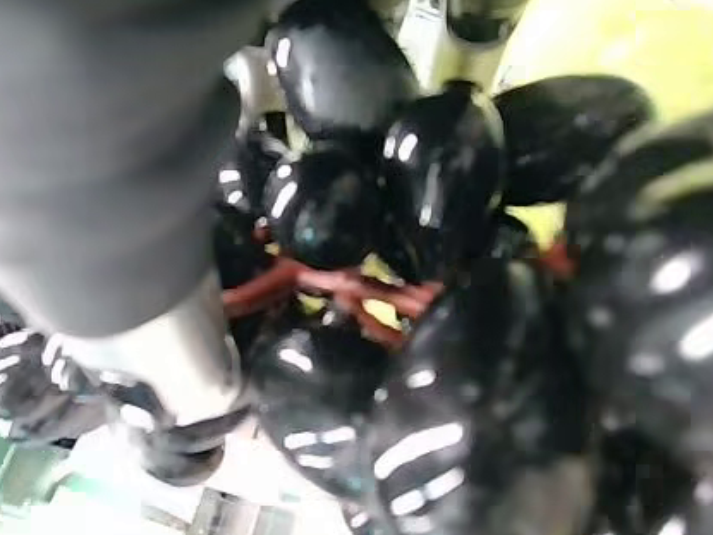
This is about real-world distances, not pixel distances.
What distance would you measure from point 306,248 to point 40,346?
65mm

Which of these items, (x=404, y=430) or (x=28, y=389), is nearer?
(x=404, y=430)

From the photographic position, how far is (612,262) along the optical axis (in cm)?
6.7

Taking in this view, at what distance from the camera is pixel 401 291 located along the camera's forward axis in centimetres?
9.9

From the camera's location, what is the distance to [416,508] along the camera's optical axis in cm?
6.9

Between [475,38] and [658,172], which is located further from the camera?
[475,38]

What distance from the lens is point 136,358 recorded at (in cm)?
8.1

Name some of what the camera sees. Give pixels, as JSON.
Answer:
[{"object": "black grapes", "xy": [444, 295]}]

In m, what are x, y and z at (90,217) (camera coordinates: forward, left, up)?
(0.059, 0.031, 0.006)

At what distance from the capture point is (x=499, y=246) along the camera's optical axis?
0.10 m

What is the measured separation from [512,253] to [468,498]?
1.58 inches

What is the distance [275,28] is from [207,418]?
76 millimetres

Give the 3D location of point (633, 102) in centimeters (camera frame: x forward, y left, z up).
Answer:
(10.8, -5.0, 3.0)

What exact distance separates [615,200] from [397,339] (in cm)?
4.1

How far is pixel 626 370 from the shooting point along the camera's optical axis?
0.07m

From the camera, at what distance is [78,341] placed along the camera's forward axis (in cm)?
7.6

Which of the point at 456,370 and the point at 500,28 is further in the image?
the point at 500,28

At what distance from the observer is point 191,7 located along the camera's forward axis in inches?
2.07
